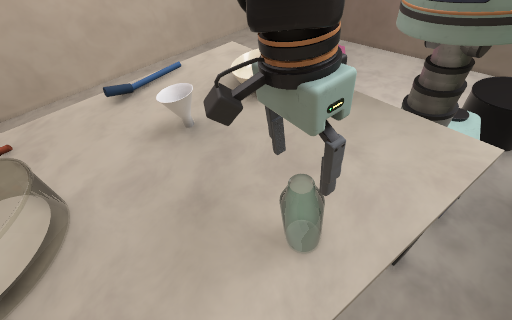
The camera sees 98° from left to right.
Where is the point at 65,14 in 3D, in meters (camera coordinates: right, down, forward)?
(-1.947, -1.487, 2.268)

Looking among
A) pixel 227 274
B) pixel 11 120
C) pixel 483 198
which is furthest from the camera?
pixel 11 120

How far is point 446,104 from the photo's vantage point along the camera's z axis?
27.94 inches

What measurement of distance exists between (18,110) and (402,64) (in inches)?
155.54

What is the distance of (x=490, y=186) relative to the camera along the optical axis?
3.432 feet

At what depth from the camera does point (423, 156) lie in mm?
495

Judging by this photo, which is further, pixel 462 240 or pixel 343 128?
pixel 462 240

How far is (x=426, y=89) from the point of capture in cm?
71.0

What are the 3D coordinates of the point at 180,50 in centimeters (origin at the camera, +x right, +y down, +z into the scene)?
(-103.5, -150.1, 304.3)

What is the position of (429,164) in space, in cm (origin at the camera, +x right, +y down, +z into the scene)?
(37.3, 1.0, 47.8)

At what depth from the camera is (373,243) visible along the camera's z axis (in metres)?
0.39

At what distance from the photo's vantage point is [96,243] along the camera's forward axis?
1.560 feet

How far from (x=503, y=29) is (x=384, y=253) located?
54.1 centimetres

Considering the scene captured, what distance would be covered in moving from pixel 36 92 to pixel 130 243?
3097 millimetres

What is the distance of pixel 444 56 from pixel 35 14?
328.3 centimetres

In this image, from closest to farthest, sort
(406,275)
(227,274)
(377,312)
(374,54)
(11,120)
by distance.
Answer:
(227,274)
(377,312)
(406,275)
(374,54)
(11,120)

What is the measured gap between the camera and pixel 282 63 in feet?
0.54

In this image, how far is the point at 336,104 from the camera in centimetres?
17.9

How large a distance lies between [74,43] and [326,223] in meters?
3.22

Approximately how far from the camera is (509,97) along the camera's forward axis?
1066 millimetres

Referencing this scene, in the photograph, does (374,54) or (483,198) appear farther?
(374,54)

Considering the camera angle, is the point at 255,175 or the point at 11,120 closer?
the point at 255,175

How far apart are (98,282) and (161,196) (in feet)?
0.65
